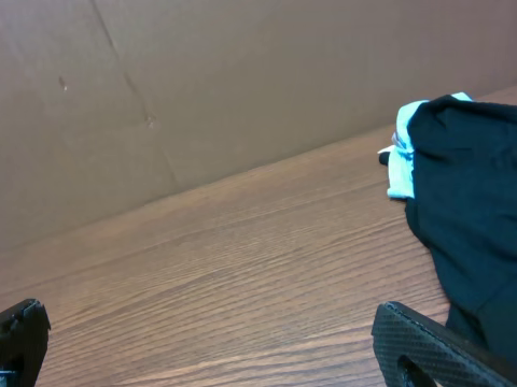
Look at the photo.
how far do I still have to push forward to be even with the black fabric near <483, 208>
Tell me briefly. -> Around 20.7 centimeters forward.
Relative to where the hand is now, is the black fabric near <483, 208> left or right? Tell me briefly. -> Confirmed: right.
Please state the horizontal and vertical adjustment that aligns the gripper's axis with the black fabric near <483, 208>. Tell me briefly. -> It's 24.4 centimeters right and 7.1 centimeters down.
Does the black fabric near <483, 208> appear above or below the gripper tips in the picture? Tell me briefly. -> The black fabric near <483, 208> appears above the gripper tips in the picture.
